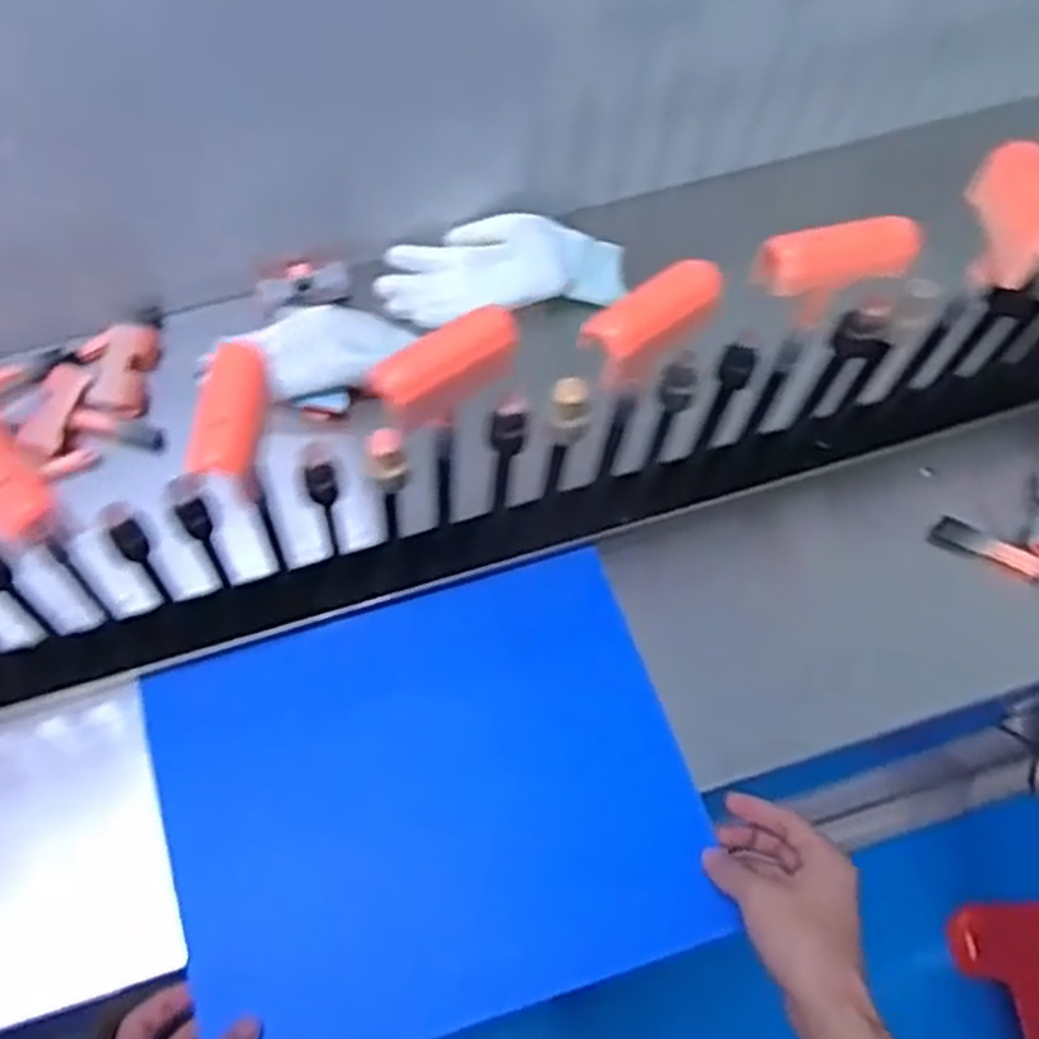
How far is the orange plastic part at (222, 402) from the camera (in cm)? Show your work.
Endpoints: (244, 340), (216, 476)
True size ~ 6.9 cm
Size in pixels = sqrt((244 - 216)**2 + (476 - 340)**2) = 139 px
Focal length ~ 980 px
Depth = focal length * true size / size in pixels = 980 * 6.9 / 139 = 48.6 cm
